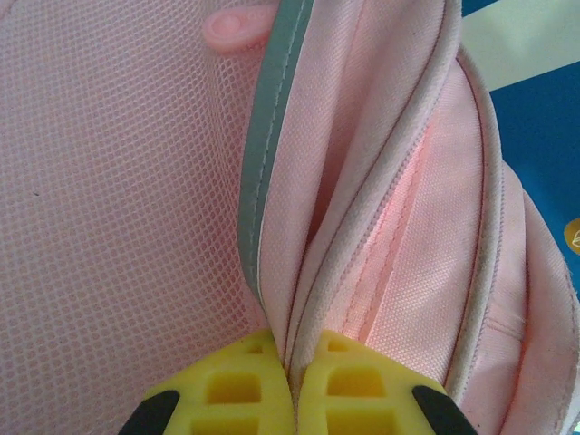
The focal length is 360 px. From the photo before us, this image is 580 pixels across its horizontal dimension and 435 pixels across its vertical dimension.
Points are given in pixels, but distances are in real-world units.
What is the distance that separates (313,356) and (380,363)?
1.4 centimetres

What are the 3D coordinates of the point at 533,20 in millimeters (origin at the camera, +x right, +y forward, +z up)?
(315, 458, 253)

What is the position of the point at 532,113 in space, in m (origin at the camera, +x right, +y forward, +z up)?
(0.331, 0.484, 0.140)

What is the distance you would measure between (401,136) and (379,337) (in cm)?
5.3

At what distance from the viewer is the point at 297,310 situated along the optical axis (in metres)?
0.08

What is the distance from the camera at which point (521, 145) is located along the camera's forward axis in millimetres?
500

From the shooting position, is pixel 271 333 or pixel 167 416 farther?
pixel 271 333

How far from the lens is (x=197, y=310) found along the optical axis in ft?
0.35

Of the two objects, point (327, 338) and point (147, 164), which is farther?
point (147, 164)

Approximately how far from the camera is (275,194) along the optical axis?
0.274 ft

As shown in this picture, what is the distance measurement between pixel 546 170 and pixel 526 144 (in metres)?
0.05

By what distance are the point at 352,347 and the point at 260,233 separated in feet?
0.11

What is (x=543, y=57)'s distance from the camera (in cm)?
46.2

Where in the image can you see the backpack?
[137,227]

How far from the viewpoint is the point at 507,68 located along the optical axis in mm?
486

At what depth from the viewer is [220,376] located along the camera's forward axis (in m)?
0.07

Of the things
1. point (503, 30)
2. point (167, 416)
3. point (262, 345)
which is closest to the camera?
point (167, 416)

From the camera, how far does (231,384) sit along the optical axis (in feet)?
0.23
